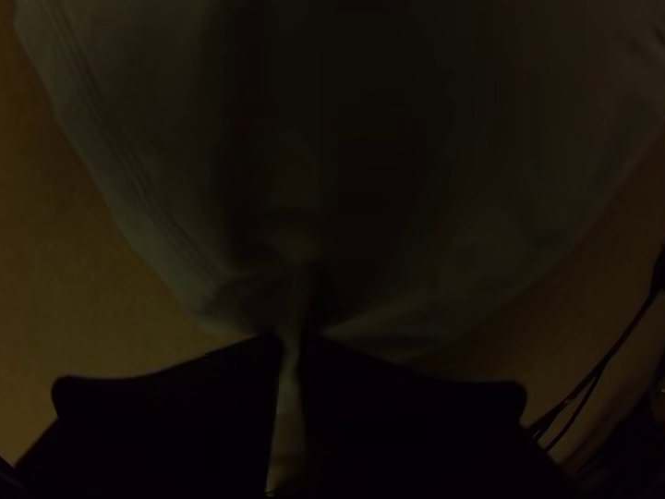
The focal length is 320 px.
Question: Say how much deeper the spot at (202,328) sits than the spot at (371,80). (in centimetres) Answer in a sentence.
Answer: The spot at (202,328) sits 2.1 cm further back.

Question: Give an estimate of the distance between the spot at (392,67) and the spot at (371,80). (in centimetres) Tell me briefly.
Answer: About 0.8 cm apart.

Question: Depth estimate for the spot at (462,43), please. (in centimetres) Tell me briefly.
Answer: Roughly 9.1 cm from the viewpoint.

